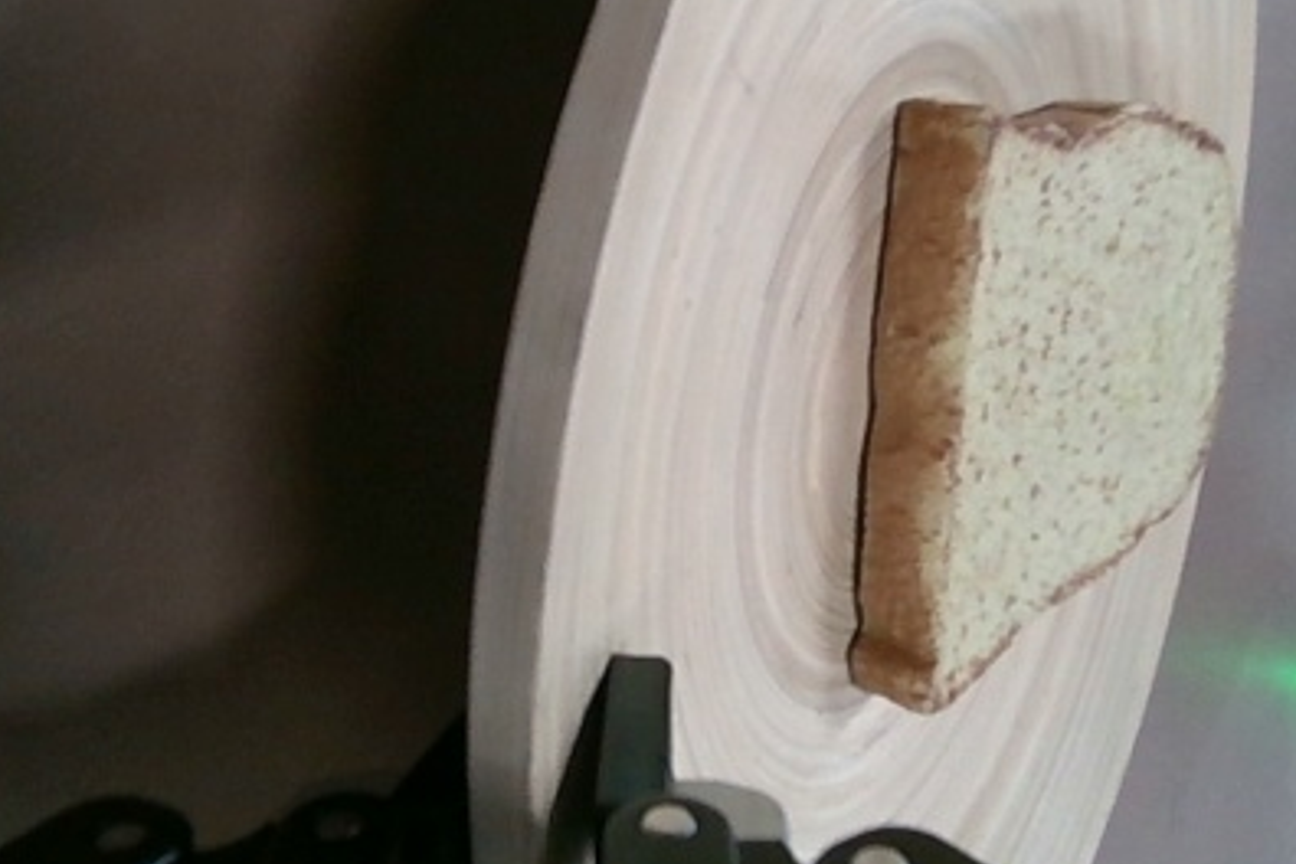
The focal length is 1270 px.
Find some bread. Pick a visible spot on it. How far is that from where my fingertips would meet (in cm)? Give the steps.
Where the fingertips would meet: at (565, 778), depth ≈ 16.4 cm
Bread: at (1062, 237), depth ≈ 24.7 cm
Forward = object depth − fingertip depth = 24.7 − 16.4 = 8.3 cm
Right of the fingertips ≈ 9.1 cm
Down from the fingertips ≈ -7.4 cm
Straight-line distance = √(forward² + right² + down²) = √(8.3² + 9.1² + (-7.4)²) = 14.4 cm
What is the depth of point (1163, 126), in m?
0.276
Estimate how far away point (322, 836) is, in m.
0.118
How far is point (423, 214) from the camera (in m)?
0.177
